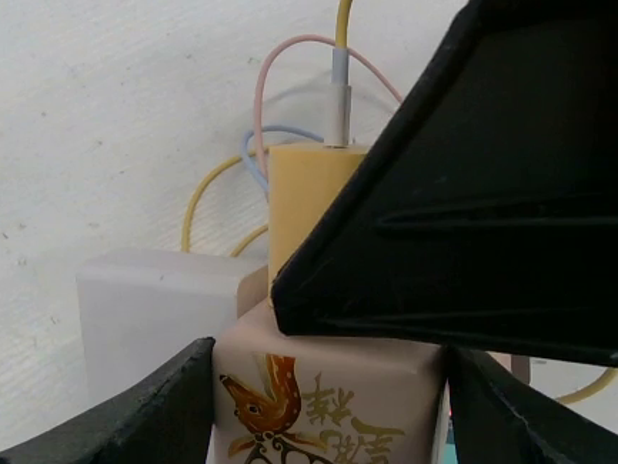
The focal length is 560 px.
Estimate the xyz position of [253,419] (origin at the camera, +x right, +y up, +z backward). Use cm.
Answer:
(-1.3, -4.5, -13.5)

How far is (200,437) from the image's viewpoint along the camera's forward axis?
0.127 metres

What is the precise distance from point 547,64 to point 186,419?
0.315 ft

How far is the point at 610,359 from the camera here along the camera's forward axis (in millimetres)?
87

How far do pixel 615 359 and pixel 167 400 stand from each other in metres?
0.081

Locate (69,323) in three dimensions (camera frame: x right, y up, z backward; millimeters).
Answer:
(-110, -42, -266)

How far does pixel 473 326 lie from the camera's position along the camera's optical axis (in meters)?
0.103

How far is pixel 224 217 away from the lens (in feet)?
0.951

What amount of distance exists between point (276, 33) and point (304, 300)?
22.9 cm

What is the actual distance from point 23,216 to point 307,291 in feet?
0.652

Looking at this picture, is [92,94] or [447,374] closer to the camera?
[447,374]

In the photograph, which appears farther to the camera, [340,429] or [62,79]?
[62,79]

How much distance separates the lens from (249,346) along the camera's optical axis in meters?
0.132

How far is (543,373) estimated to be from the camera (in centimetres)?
31.1

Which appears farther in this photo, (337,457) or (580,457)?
(337,457)

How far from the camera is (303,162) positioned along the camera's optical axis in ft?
0.462

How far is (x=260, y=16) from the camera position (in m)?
0.315
